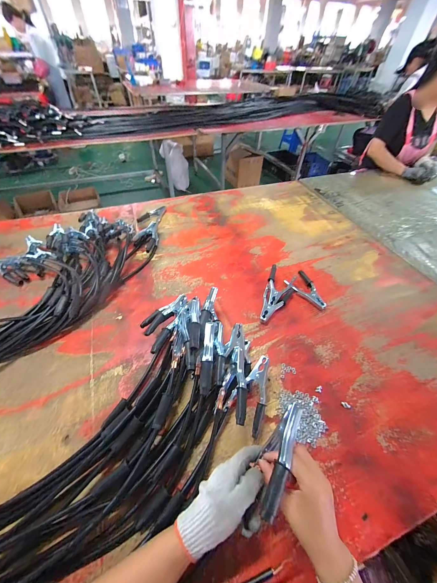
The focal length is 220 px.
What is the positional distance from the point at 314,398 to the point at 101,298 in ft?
2.00

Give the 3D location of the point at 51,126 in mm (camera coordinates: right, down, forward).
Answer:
(-1397, -1378, 1808)

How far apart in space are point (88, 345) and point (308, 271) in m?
0.71

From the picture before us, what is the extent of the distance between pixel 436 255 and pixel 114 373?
1.18 metres

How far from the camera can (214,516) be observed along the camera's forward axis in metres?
0.28

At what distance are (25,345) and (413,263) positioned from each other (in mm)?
1244

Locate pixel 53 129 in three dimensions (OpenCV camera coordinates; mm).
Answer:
(-1371, -1353, 1802)

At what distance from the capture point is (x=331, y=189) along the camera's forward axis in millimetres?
1176

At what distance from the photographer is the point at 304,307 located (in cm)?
63.2

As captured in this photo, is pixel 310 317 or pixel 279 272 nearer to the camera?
pixel 310 317

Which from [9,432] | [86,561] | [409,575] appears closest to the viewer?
[86,561]

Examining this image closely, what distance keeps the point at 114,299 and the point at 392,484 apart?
0.74 metres

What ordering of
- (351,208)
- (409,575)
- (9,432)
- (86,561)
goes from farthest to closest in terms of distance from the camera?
1. (351,208)
2. (409,575)
3. (9,432)
4. (86,561)

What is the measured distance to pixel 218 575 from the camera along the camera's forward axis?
31.0 cm

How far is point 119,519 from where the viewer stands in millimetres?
338

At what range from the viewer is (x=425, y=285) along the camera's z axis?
2.389 ft

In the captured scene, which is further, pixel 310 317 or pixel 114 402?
pixel 310 317

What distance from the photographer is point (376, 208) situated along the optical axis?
1.05 metres

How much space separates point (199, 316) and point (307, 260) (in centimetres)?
48.9

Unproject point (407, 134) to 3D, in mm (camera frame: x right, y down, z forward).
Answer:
(1134, -943, 1287)

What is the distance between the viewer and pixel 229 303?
0.65 m

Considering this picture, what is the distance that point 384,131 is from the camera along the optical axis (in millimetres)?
1409

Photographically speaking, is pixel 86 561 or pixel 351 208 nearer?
pixel 86 561
